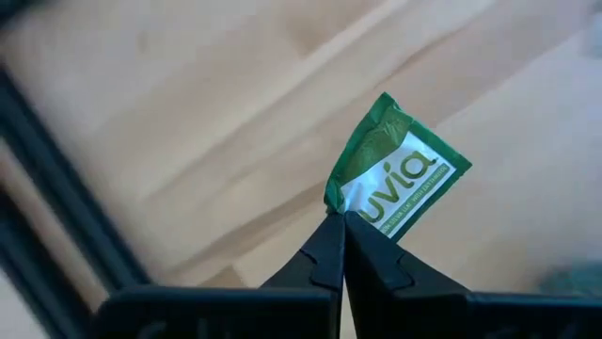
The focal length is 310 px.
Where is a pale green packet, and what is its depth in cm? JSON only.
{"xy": [398, 169], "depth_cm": 10.6}
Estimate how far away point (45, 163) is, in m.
0.224
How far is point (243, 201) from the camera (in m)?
0.231
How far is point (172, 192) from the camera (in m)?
0.231
